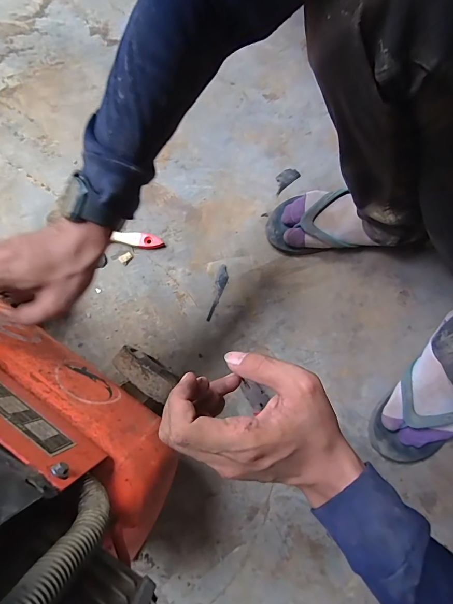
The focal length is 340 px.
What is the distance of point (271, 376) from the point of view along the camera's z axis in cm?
23.4

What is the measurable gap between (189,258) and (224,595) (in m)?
0.521

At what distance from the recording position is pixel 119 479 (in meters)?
0.300

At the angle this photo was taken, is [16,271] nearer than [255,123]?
Yes

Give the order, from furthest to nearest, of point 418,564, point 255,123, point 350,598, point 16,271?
point 255,123 > point 350,598 > point 16,271 > point 418,564

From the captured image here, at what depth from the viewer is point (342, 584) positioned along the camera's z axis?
19.97 inches

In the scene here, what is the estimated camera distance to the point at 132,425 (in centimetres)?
34.9

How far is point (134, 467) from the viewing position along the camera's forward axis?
31.2 centimetres

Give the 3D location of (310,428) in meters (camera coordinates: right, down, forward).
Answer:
(0.056, 0.084, 0.226)

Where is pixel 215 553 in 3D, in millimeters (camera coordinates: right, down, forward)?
(-17, 375, 506)

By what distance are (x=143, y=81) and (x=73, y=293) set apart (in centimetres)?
19.1

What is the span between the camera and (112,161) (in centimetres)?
28.9

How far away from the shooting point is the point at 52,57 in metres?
0.693

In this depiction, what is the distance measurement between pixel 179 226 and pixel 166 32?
36.6 centimetres

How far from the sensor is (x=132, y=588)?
20.9cm

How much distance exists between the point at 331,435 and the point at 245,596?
431 millimetres

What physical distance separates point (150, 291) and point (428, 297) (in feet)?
1.579

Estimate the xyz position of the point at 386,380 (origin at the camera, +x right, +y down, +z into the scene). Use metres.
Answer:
(0.264, 0.131, 0.561)

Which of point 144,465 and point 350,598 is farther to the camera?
point 350,598

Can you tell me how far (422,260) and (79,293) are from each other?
56.7 centimetres

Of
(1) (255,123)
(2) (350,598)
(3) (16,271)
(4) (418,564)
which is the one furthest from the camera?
(1) (255,123)

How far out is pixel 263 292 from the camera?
58.6 cm

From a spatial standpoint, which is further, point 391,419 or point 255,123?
point 255,123
